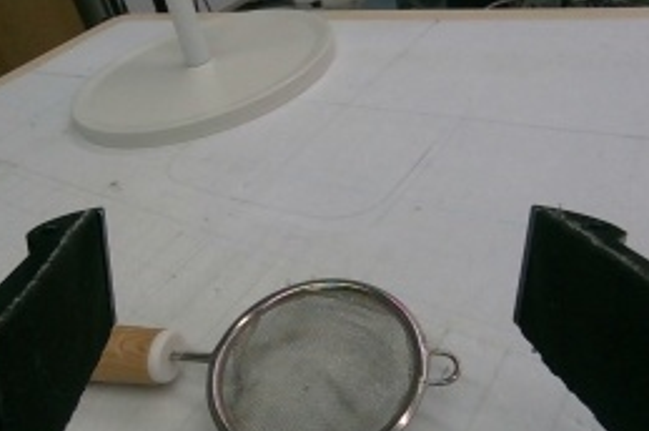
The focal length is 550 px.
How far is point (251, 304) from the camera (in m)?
0.217
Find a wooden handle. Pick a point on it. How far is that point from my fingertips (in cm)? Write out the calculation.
Where the fingertips would meet: pixel (300, 249), depth ≈ 11.2 cm
Wooden handle: pixel (139, 362), depth ≈ 18.5 cm
Ahead = object depth - fingertip depth = 18.5 - 11.2 = 7.3 cm
Right of the fingertips ≈ -4.9 cm
Down from the fingertips ≈ 4.3 cm
Straight-line distance = √(ahead² + right² + down²) = √(7.3² + (-4.9)² + 4.3²) = 9.8 cm
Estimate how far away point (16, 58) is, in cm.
200.5
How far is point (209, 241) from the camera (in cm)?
25.7
